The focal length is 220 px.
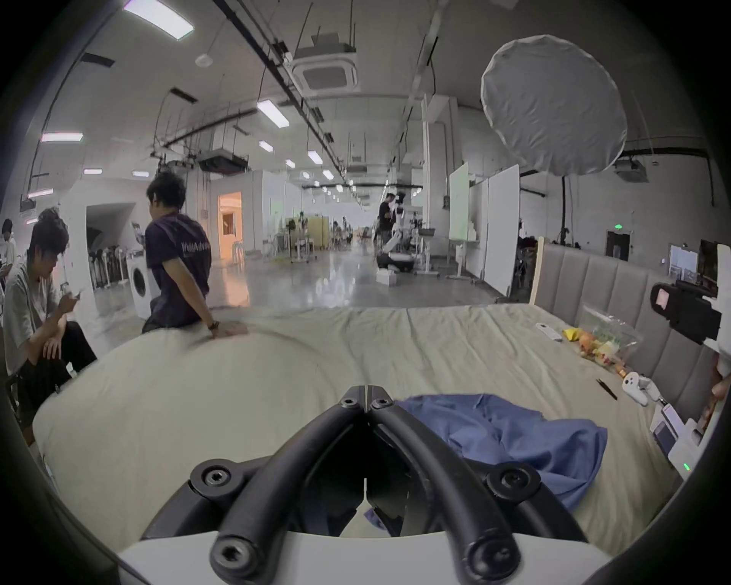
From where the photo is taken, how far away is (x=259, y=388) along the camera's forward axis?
45.0 centimetres

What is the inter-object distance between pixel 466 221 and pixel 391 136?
4.811m

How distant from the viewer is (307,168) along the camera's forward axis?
6620 mm

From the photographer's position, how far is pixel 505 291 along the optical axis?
8.190 ft

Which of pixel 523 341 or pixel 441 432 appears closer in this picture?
pixel 441 432

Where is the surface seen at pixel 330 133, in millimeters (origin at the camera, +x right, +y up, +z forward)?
(-1195, 5402, 5982)

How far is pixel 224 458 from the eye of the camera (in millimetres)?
251

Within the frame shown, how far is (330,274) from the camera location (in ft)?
13.012

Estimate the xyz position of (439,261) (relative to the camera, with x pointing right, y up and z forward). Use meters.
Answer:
(1.863, 0.811, 5.204)

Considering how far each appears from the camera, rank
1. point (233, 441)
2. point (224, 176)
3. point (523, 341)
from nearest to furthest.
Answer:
point (233, 441) < point (523, 341) < point (224, 176)

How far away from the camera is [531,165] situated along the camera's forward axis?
859mm

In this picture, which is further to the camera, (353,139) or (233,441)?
(353,139)

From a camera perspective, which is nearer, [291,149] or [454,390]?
[454,390]

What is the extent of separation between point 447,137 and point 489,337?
6373 millimetres

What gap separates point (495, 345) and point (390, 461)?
0.716 metres

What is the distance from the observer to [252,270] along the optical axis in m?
4.413

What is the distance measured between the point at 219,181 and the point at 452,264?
779.3cm

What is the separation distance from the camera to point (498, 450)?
27.7 cm

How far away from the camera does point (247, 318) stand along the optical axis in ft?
2.814

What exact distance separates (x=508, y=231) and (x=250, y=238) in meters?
6.884

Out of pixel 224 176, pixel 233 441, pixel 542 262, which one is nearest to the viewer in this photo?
pixel 233 441

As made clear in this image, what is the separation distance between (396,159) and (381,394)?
7.877 m

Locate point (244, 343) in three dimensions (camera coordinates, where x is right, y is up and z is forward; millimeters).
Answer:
(-410, -170, 653)
